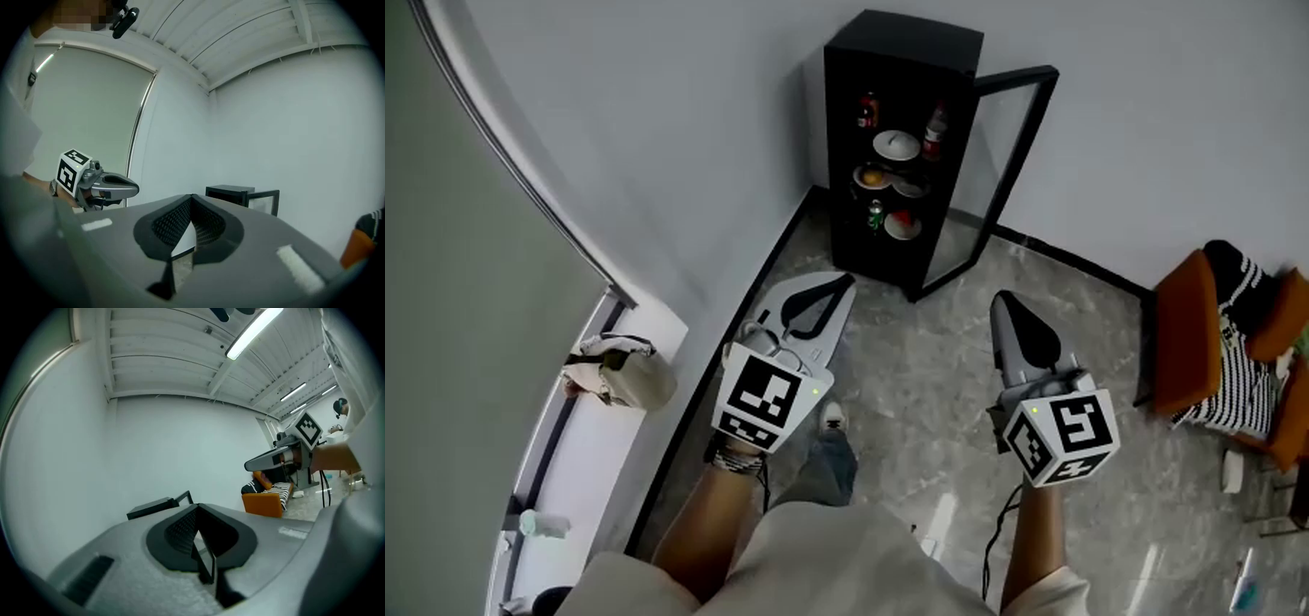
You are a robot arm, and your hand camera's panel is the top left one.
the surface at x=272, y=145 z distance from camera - 76.2 cm
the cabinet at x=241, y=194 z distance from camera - 57.8 cm
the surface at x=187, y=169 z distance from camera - 101.8 cm
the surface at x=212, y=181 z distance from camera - 121.2 cm
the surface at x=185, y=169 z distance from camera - 100.9 cm
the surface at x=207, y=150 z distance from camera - 128.0 cm
